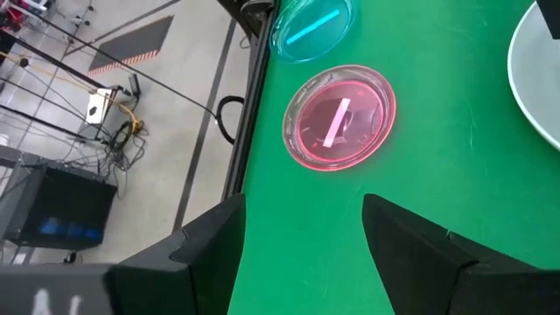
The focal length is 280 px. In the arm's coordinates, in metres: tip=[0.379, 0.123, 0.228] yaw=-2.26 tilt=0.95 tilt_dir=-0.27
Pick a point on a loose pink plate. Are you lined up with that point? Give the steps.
Loose pink plate: at (339, 118)
Where the gripper would land if it went straight down: (406, 271)
Offset right in the image: about -0.045 m
Offset up in the image: about 0.196 m
Image right, in the arm's axes = (cos(yaw), sin(yaw)) = (cos(-2.26), sin(-2.26)) = (-0.636, -0.772)
Image up, in the arm's axes = (-sin(yaw), cos(yaw)) = (0.772, -0.636)
Move = offset right * image right + offset up * image up = -0.045 * (-0.636, -0.772) + 0.196 * (0.772, -0.636) = (0.180, -0.090) m
Target = tip + move = (0.379, 0.123) + (0.180, -0.090) = (0.559, 0.033) m
Distance to move = sqrt(0.180^2 + (-0.090)^2) = 0.201 m
Lined up (within 0.02 m)? 0.201 >= 0.02, so no
